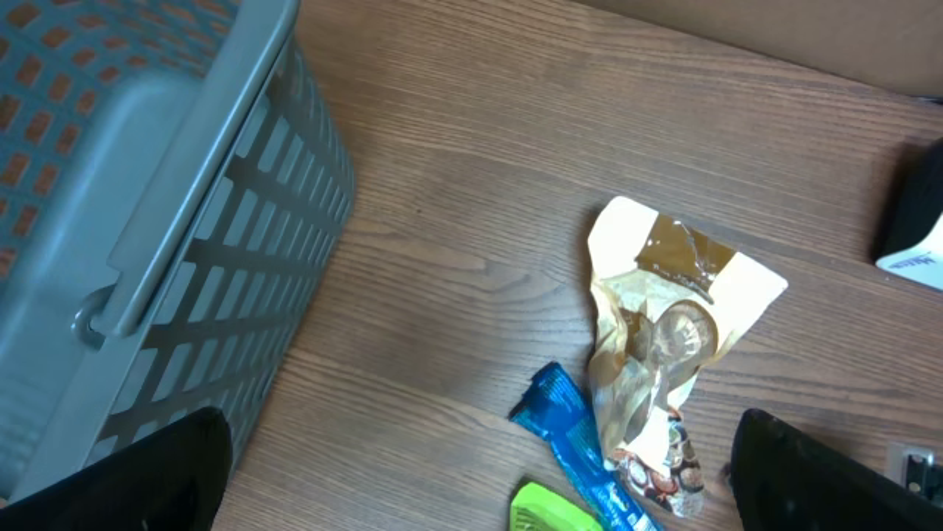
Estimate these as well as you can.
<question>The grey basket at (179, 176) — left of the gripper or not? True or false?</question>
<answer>True.</answer>
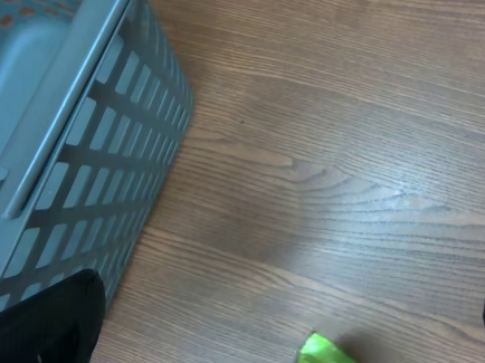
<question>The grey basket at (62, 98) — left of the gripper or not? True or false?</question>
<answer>True.</answer>
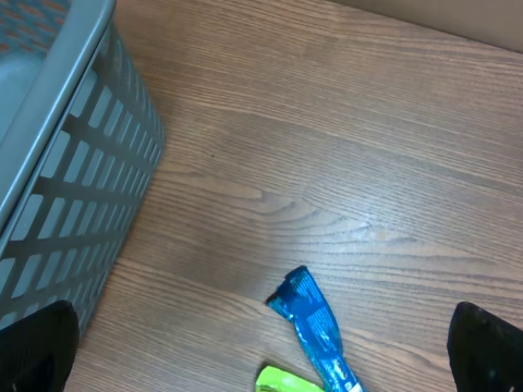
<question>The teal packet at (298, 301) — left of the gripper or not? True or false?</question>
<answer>False.</answer>
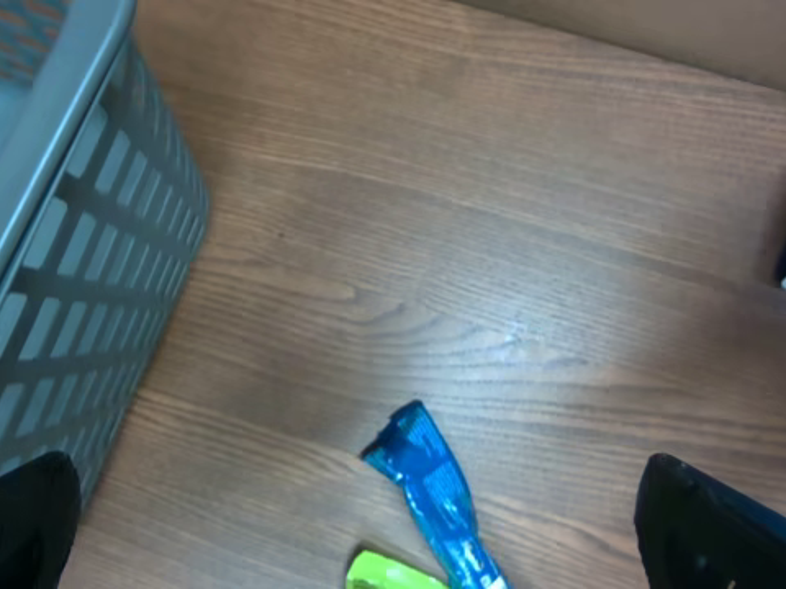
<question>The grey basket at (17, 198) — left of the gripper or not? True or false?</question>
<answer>True.</answer>
